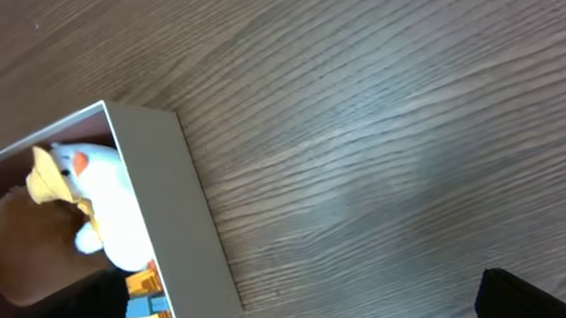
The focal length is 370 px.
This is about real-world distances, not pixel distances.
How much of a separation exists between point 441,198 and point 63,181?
296 millimetres

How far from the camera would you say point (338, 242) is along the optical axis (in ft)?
1.021

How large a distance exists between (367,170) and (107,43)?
0.286 m

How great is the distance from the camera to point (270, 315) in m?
0.330

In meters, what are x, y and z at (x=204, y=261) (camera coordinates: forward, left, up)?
(0.308, 0.063, -0.084)

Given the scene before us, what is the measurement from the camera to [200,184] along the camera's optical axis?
348mm

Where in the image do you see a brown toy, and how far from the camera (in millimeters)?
(30, 248), 304 millimeters

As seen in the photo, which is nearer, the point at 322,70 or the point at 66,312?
the point at 66,312

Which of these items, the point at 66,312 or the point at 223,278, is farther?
the point at 223,278

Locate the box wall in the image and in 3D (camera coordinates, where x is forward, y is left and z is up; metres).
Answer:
[180,218], at (0.298, 0.080, -0.047)

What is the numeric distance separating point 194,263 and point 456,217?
20.6 cm

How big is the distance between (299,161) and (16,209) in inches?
9.18

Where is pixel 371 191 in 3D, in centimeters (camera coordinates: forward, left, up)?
(30.3, -7.3, -2.6)

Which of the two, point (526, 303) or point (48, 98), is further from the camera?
point (48, 98)

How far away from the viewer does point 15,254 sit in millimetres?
303

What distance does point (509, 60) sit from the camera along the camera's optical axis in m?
0.271

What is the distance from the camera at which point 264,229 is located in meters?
0.330

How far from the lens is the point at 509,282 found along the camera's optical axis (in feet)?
0.262

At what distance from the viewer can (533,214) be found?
26.8 cm
